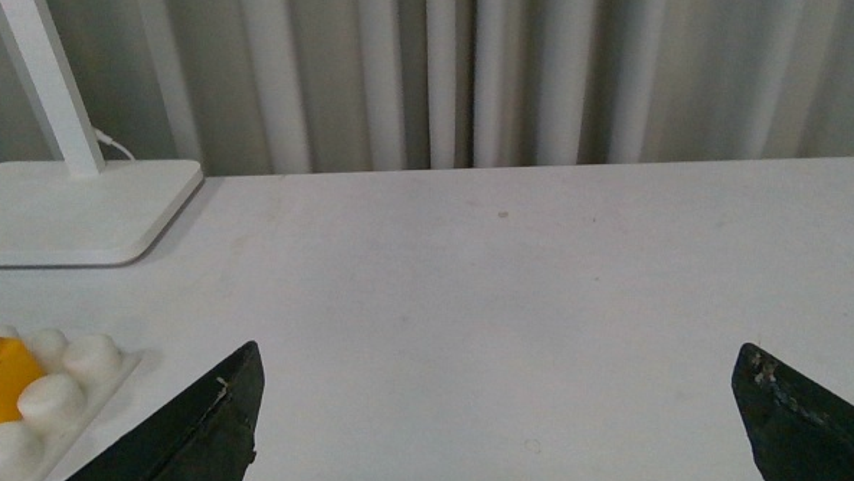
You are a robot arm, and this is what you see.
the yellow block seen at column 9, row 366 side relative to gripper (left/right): left
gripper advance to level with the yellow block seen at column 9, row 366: 15 cm
